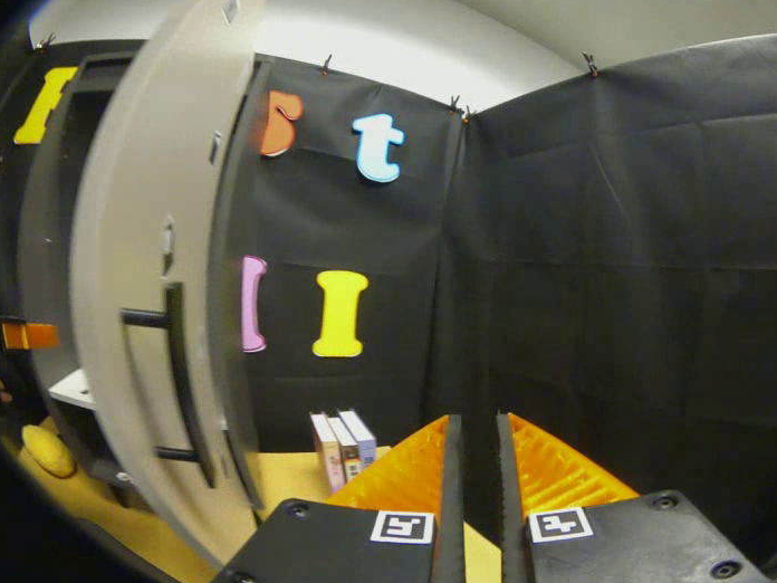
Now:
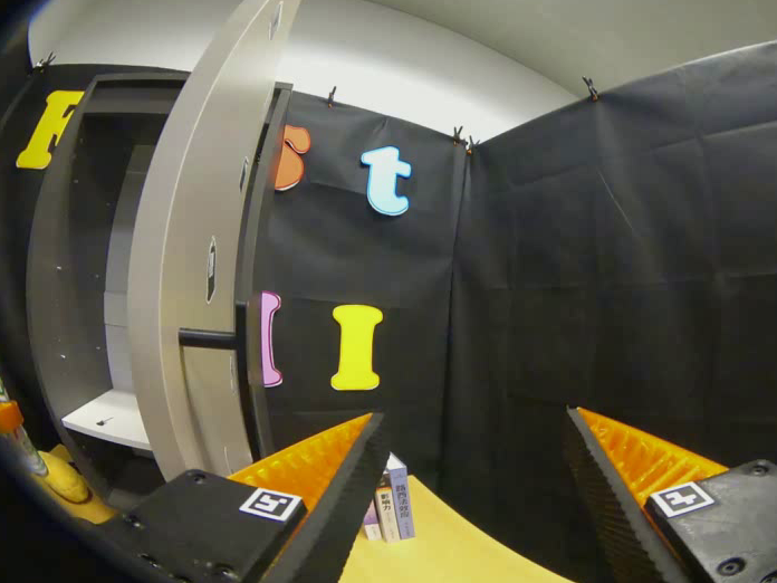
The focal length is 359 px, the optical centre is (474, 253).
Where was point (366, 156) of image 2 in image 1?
[358, 123]
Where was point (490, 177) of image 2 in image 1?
[485, 147]
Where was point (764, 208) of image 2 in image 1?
[759, 199]
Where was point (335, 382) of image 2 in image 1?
[317, 348]
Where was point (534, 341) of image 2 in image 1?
[516, 316]
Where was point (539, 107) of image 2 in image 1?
[540, 80]
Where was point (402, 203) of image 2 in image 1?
[393, 171]
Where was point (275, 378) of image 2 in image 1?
[257, 342]
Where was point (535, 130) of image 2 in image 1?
[532, 103]
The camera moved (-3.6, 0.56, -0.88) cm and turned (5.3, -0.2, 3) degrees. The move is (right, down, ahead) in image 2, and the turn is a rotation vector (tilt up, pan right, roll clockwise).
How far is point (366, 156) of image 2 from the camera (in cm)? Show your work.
Match in image 1: (358, 123)
Lens distortion: too large to triangulate
Depth by eye ≈ 113.4 cm
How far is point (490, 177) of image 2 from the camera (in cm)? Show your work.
Match in image 1: (485, 147)
Lens distortion: too large to triangulate
Depth by eye ≈ 129.0 cm
